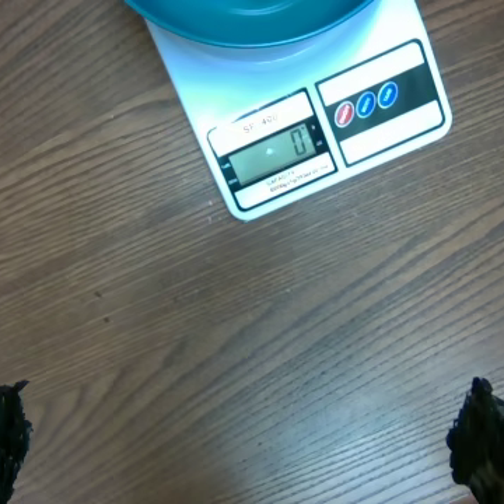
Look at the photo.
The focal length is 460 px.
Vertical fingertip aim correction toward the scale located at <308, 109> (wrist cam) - up
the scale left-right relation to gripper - right
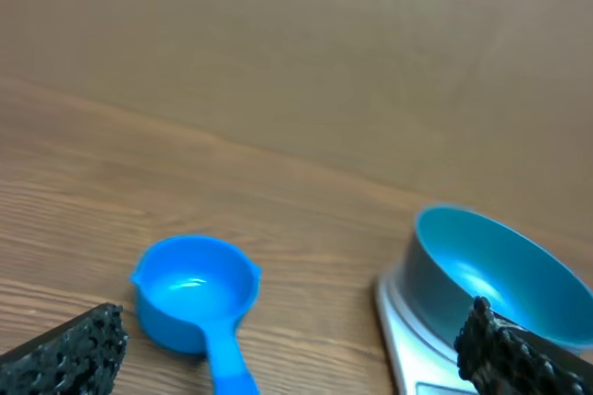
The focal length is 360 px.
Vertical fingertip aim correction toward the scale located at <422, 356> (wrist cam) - down
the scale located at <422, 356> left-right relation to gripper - right
